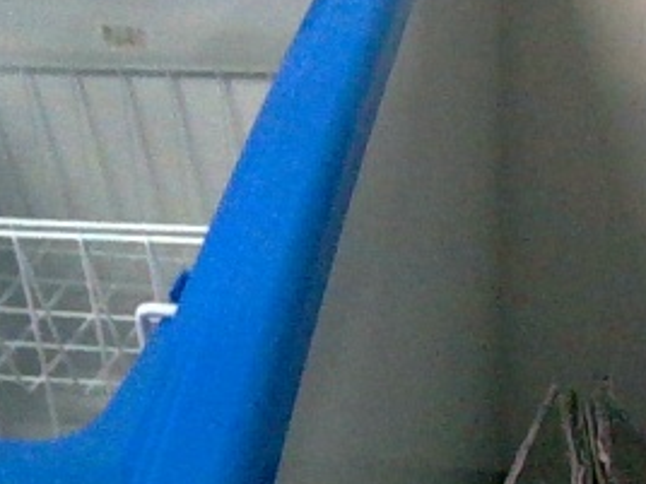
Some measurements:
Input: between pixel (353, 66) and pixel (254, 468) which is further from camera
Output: pixel (353, 66)
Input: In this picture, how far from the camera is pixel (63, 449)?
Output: 10 inches
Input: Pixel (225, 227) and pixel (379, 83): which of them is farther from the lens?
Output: pixel (379, 83)
